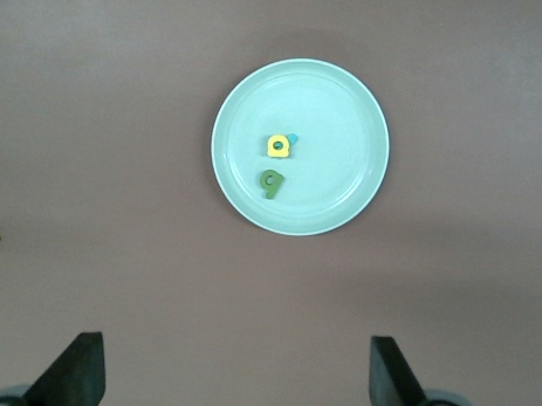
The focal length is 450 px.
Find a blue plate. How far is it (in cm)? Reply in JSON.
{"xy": [310, 100], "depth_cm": 51.5}
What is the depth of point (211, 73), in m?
0.52
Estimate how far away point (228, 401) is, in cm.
59.0
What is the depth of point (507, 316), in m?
0.56
